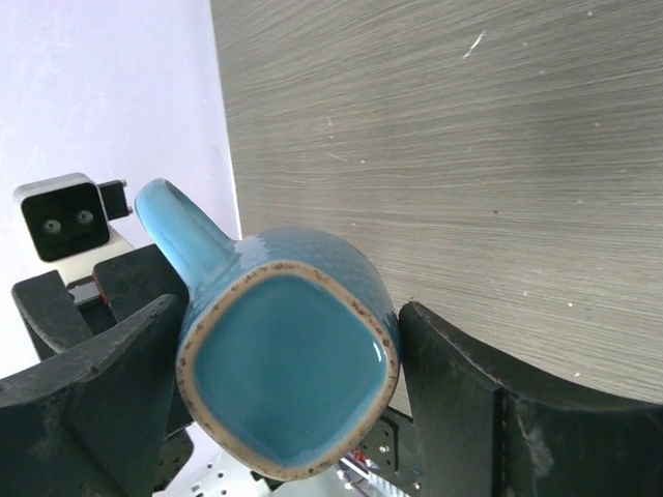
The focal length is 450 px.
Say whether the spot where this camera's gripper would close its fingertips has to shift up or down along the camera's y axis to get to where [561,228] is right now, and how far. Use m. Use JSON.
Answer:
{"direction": "up", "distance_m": 0.035}

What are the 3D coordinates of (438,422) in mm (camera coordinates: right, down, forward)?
(26, 42, 109)

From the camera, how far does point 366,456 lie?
1.885 ft

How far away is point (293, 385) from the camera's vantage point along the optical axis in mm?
117

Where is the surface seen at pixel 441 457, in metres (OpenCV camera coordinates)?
(0.026, 0.049, 0.106)

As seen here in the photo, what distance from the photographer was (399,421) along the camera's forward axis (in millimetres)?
525

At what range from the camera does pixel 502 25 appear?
34.2 centimetres

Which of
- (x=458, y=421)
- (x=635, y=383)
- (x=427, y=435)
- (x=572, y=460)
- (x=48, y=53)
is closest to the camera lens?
(x=572, y=460)

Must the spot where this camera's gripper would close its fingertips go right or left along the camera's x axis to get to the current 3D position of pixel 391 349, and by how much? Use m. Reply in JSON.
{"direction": "right", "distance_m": 0.029}

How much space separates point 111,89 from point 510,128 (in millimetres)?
566

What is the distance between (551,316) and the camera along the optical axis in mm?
362

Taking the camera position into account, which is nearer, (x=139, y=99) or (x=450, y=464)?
(x=450, y=464)

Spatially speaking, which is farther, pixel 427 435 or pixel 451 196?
pixel 451 196

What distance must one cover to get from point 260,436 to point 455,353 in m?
0.057

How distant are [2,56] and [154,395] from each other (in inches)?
25.70

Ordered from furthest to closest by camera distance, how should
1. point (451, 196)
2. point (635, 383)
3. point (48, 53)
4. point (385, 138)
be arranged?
point (48, 53)
point (385, 138)
point (451, 196)
point (635, 383)

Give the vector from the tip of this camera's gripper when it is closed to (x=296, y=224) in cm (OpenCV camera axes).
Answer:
(-3.4, -5.3, 45.4)

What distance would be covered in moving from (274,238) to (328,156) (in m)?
0.405

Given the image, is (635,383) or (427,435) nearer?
(427,435)

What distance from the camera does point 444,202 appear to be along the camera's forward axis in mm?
415

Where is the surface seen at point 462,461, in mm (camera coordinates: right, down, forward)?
(27, 44, 93)

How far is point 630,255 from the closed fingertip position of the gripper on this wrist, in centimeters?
26.9

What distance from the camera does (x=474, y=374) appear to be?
8.7 cm

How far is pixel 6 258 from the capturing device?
58.4 centimetres

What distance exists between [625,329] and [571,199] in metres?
0.098

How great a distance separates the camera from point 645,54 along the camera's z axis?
0.928ft

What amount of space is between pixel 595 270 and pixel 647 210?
5.3 cm
